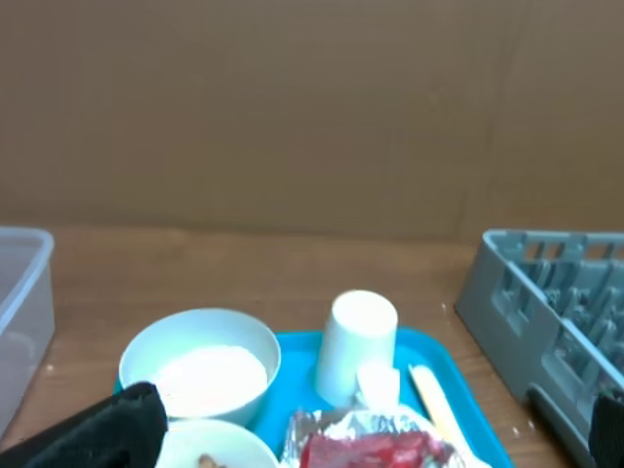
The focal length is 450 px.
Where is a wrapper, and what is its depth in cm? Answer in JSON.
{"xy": [360, 452], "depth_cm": 29.0}
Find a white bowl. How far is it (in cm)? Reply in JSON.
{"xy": [198, 438], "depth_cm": 30.3}
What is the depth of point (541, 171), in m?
0.71
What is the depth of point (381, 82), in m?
0.58
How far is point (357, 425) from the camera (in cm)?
33.1
